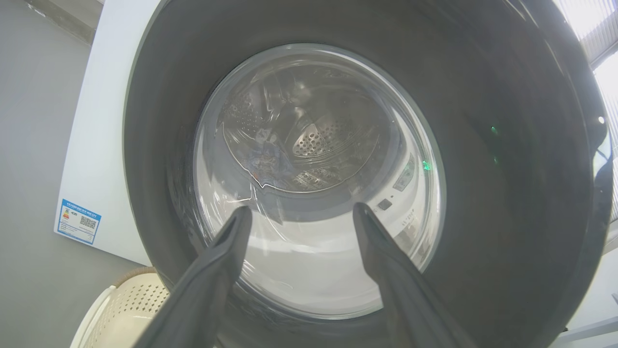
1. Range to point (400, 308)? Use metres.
Depth: 0.062 m.
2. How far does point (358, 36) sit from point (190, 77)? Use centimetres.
That's roughly 19.4 cm.
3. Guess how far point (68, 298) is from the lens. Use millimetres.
Its depth is about 415 mm.
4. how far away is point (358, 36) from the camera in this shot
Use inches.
Somewhere near 7.6 in.
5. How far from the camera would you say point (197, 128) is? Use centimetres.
Approximately 31.2 cm.
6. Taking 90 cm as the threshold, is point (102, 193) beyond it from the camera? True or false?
false
